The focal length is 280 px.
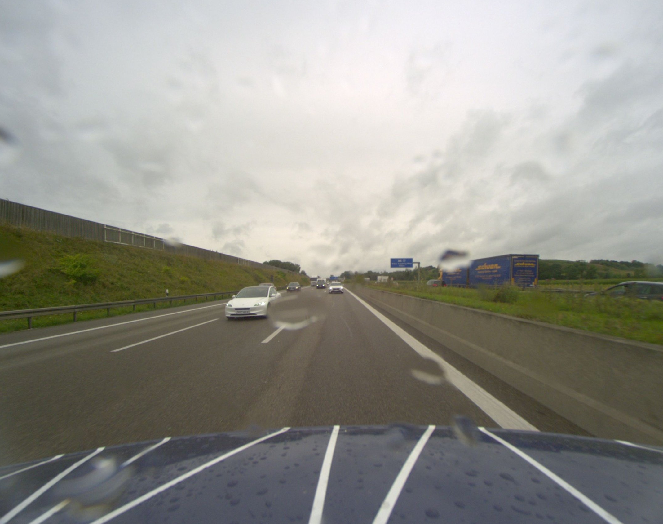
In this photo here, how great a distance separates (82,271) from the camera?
67.6 feet

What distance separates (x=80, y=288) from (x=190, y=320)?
1275 centimetres

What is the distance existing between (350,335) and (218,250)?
221 feet

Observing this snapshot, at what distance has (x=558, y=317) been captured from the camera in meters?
5.10

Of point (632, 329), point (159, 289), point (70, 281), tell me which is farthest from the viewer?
point (159, 289)

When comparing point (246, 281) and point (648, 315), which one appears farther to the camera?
point (246, 281)

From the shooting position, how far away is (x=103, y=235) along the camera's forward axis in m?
31.3

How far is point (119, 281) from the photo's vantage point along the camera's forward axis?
23.7 metres

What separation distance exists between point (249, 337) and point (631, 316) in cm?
866

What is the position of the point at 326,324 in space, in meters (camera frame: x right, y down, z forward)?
(-0.17, 2.42, 10.78)

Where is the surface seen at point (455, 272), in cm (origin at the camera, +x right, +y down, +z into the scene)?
(1636, 149, 3678)

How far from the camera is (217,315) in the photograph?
49.2 feet

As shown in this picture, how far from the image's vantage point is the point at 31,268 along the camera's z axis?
1858 cm

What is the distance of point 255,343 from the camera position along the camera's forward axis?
784 cm

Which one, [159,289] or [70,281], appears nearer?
[70,281]

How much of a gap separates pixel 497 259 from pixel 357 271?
4152cm

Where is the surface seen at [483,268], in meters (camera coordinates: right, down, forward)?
(16.22, 0.82, 29.75)

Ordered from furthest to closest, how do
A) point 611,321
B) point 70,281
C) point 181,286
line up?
point 181,286 → point 70,281 → point 611,321

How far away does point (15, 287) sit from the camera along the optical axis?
16298 mm

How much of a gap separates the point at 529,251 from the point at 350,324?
21.1 meters

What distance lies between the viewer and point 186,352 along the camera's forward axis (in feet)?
23.0

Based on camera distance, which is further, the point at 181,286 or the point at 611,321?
the point at 181,286

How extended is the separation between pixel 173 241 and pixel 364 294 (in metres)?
33.2
